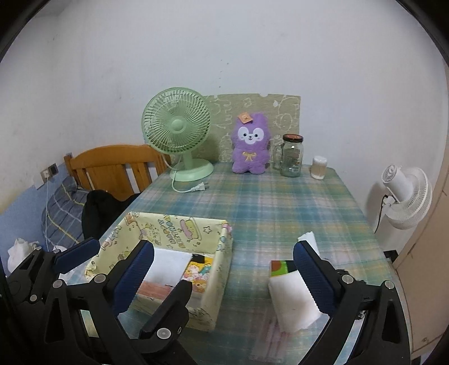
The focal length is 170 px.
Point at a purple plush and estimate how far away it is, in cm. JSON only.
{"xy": [250, 137], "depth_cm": 57.2}
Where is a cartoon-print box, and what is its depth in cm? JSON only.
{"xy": [209, 237], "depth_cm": 28.5}
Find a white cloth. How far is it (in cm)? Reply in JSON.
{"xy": [297, 311], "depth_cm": 18.0}
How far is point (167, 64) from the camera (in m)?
0.535
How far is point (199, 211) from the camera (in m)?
0.458
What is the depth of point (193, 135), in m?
0.505
